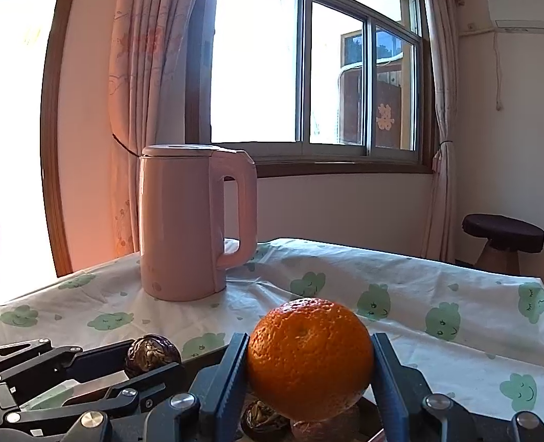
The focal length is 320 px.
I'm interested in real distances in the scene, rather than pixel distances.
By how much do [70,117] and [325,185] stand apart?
119.4 centimetres

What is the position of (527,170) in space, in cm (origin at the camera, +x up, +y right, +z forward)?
(44.6, 183.9, 171.7)

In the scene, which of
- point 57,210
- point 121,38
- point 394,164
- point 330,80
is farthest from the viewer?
point 394,164

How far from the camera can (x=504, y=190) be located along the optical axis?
1887mm

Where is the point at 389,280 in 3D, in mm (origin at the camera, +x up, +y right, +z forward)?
(-75, 151, 379)

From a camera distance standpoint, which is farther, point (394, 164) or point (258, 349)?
point (394, 164)

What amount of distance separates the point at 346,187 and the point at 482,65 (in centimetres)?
167.5

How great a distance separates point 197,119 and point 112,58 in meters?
0.42

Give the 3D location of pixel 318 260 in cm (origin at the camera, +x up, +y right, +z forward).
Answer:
(-5.6, 6.6, 44.3)

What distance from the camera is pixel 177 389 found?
0.511ft

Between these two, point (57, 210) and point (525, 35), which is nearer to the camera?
point (57, 210)

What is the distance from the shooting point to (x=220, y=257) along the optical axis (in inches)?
17.76

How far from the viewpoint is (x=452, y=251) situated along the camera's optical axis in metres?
2.13

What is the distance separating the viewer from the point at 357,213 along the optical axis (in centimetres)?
173.7

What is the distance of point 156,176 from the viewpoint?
0.40 m

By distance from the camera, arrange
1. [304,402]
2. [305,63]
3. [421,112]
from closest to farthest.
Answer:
[304,402] → [305,63] → [421,112]

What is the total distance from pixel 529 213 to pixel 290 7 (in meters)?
2.10

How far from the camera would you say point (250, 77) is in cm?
133.6

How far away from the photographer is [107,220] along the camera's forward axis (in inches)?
39.42

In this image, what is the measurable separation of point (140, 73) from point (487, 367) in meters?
1.12

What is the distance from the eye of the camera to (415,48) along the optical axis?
1.92 meters

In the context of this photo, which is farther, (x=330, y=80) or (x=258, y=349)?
(x=330, y=80)

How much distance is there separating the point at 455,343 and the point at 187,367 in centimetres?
28.6
